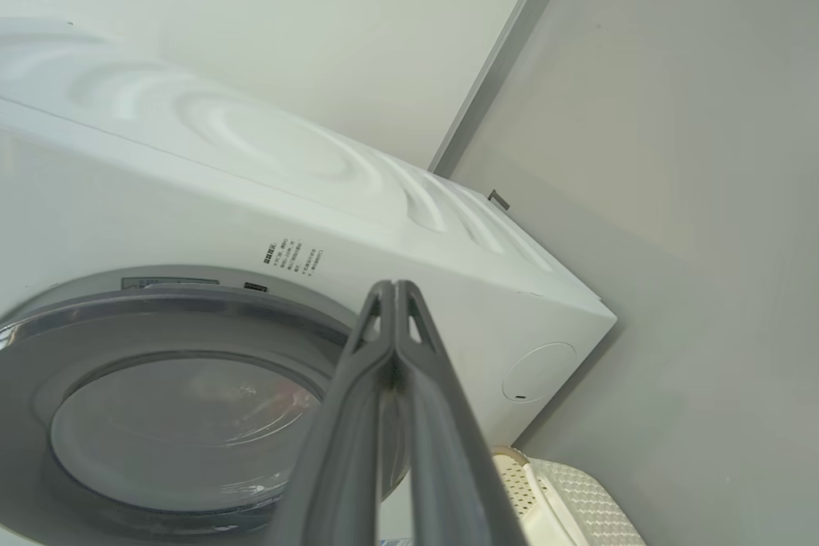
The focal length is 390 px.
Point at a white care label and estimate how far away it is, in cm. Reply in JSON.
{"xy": [289, 254], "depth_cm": 31.8}
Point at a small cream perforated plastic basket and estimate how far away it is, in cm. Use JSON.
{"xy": [570, 516], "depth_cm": 36.6}
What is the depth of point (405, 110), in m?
0.80
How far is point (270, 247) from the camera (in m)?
0.31
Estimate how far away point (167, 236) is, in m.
0.30
